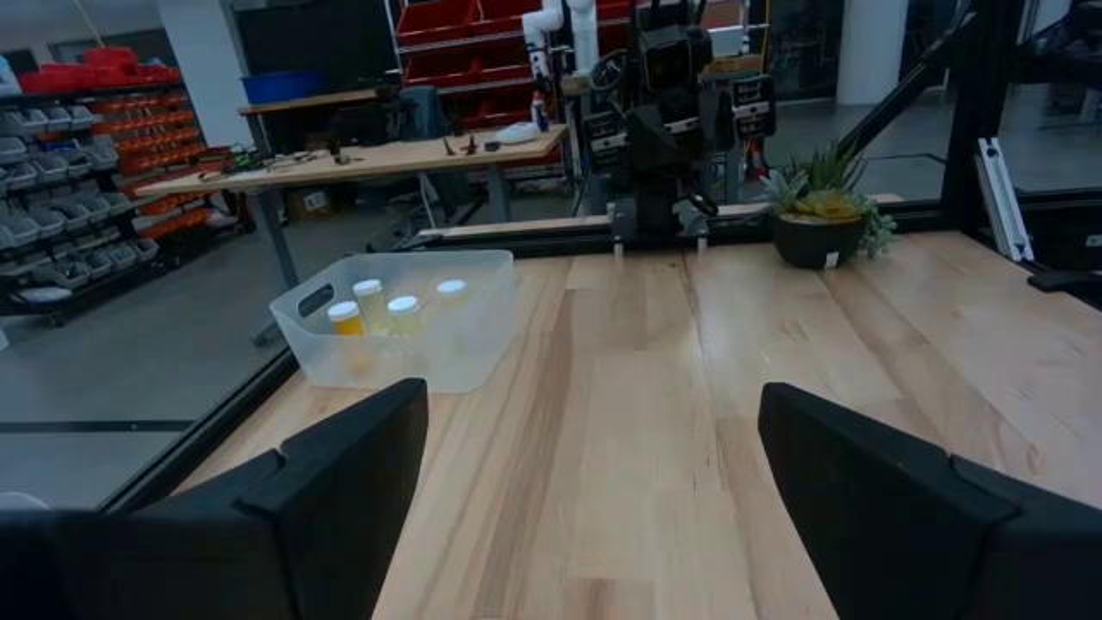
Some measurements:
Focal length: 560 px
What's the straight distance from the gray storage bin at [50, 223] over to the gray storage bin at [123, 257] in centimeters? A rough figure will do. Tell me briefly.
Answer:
About 40 centimetres.
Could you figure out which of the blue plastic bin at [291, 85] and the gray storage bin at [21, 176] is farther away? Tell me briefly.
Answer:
It's the blue plastic bin.
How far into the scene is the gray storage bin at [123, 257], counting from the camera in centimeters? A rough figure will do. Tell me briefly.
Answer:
About 361 centimetres from the camera.
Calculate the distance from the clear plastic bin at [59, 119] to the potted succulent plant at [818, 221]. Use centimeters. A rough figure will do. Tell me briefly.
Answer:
They're about 448 centimetres apart.
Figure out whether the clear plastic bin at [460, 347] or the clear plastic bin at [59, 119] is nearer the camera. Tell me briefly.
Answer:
The clear plastic bin at [460, 347], it seems.
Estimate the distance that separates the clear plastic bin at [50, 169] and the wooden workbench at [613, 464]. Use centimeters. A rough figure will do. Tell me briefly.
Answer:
Close to 439 centimetres.
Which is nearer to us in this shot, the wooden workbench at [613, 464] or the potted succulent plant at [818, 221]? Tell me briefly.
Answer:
It looks like the wooden workbench is nearer.
